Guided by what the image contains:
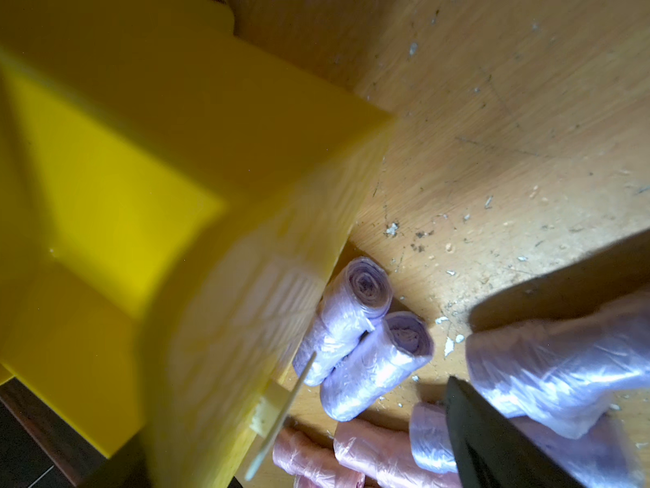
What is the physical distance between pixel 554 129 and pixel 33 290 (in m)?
0.298

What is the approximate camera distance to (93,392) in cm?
15.1

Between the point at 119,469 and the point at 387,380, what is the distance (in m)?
0.138

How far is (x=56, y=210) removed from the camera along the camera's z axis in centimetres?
16.5

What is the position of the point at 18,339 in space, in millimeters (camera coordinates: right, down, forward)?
(-179, 52, 155)

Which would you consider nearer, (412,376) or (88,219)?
(88,219)

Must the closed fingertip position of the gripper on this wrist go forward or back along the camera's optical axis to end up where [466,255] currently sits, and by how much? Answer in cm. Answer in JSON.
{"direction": "forward", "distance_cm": 5.2}

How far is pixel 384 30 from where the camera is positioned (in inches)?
4.86

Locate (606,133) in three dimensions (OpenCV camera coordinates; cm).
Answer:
(10.6, -3.9, 10.5)

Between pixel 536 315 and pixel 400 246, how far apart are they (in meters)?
0.075

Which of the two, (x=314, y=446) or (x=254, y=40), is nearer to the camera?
(x=254, y=40)

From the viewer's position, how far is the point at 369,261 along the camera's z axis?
174 mm

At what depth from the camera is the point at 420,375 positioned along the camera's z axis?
0.198 meters

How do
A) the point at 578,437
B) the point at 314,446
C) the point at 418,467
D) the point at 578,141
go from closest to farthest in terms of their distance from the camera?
the point at 578,141 < the point at 578,437 < the point at 418,467 < the point at 314,446

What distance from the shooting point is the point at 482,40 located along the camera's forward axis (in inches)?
4.33

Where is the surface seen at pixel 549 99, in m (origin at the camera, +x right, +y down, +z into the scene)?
(0.088, -0.053, 0.108)

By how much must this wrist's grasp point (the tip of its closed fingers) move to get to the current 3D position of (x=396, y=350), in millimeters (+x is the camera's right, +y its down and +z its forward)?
(41, 5, 57)

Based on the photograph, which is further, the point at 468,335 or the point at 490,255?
the point at 468,335

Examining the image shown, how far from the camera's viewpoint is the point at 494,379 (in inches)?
5.32

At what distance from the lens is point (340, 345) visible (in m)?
0.178

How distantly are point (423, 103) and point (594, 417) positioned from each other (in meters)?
0.152

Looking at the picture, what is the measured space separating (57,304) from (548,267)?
0.284 meters

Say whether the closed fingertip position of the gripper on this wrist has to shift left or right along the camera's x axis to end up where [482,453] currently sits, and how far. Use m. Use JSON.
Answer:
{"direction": "right", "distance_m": 0.045}

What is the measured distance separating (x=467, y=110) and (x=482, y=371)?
4.62 inches

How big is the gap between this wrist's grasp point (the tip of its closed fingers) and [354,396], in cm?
10.7

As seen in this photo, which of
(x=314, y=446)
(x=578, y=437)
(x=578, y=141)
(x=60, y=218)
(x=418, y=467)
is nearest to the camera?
(x=578, y=141)

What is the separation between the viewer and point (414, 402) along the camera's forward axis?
213 mm
